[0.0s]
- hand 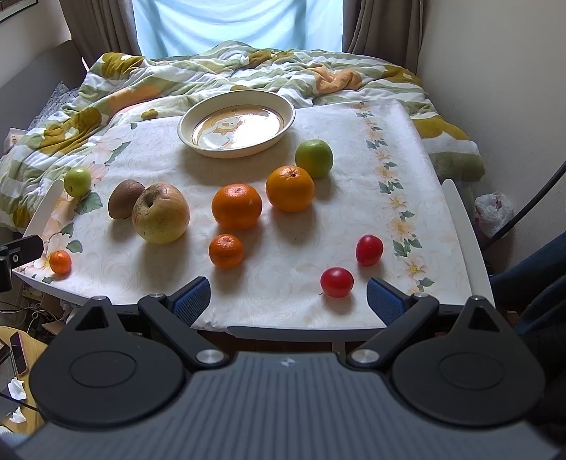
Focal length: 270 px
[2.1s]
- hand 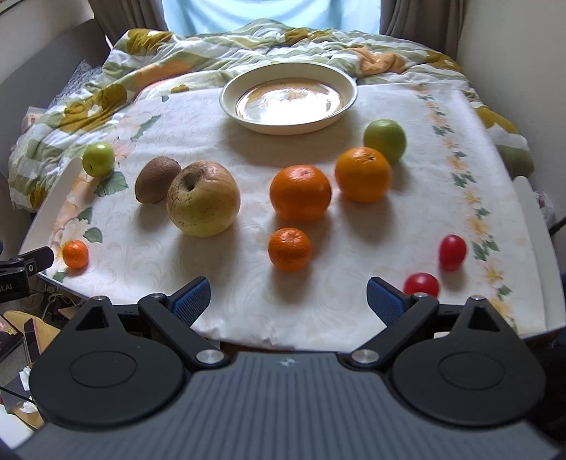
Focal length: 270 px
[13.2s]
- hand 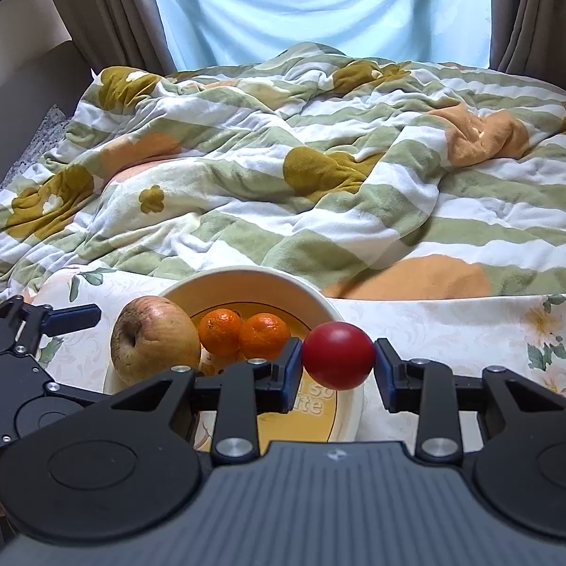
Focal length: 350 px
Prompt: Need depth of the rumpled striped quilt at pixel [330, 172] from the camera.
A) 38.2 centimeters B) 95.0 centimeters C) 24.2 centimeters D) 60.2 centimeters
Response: D

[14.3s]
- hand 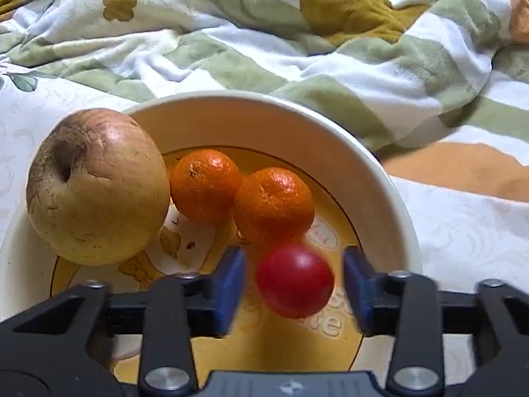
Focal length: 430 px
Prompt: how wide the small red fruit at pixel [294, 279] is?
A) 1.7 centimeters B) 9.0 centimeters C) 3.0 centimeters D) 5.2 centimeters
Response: C

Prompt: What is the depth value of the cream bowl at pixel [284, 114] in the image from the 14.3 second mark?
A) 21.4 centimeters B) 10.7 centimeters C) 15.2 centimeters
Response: A

